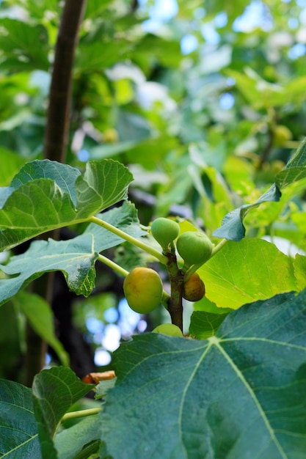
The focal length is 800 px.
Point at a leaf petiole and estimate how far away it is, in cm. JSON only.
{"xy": [130, 239], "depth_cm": 72.6}
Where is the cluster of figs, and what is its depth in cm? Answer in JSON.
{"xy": [150, 278], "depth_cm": 70.3}
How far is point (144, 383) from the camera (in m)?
0.630
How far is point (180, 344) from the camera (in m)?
0.650
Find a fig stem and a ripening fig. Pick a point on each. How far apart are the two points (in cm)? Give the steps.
Fig stem: pixel (175, 289), depth ≈ 71.0 cm
Ripening fig: pixel (143, 289), depth ≈ 70.2 cm
Offset across the image ≈ 2.8 cm
Depth offset = 71.0 − 70.2 = 0.8 cm
Total distance = √(offset across the image² + depth offset²) = √(2.8² + 0.8²) = 2.9 cm
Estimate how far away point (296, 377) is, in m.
0.594
